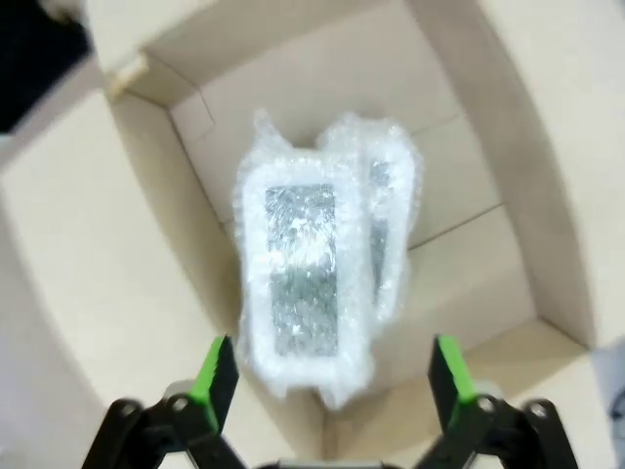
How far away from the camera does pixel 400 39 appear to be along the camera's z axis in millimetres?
276

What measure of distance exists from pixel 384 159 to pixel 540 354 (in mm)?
221

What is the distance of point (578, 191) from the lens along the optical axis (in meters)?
0.19

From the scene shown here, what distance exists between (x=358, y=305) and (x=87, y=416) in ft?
1.41

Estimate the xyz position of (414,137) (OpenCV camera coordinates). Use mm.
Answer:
(90, -93, 292)

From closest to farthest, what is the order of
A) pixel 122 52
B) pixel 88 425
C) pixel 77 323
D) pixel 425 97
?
1. pixel 122 52
2. pixel 77 323
3. pixel 425 97
4. pixel 88 425

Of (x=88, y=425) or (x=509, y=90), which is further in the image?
(x=88, y=425)

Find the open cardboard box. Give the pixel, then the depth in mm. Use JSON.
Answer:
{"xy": [469, 225], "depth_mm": 302}

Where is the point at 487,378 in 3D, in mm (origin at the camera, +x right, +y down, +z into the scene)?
(156, 120, 271)

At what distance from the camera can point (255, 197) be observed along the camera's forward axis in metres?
0.21

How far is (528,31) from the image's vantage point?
0.570ft

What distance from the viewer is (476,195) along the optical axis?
0.979ft

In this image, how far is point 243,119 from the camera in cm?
29.8

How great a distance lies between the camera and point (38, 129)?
31.2 cm

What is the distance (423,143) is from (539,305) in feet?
0.66

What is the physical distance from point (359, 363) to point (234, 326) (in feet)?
0.31

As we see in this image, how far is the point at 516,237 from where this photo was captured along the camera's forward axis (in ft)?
0.99

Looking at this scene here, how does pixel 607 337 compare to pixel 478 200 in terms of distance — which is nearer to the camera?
pixel 607 337
